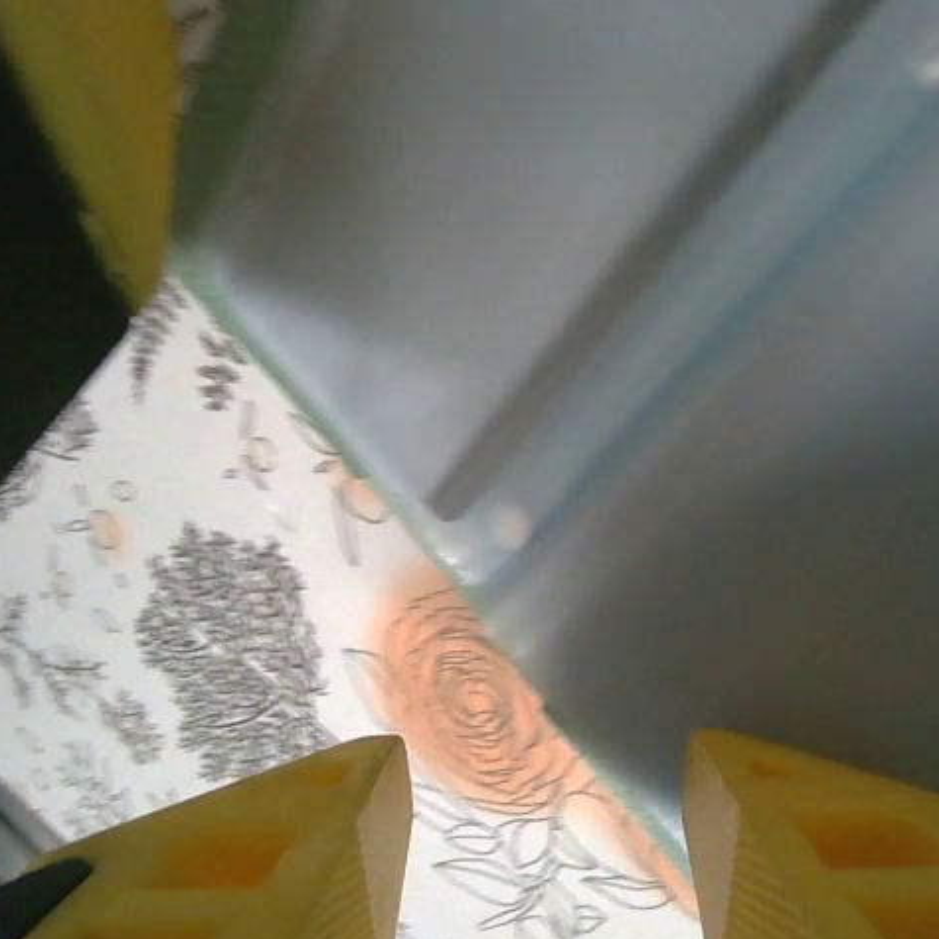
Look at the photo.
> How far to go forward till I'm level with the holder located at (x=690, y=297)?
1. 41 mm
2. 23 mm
2
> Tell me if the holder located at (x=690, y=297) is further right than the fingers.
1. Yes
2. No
1
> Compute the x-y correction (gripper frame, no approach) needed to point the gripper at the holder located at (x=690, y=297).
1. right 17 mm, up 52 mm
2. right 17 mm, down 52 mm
1
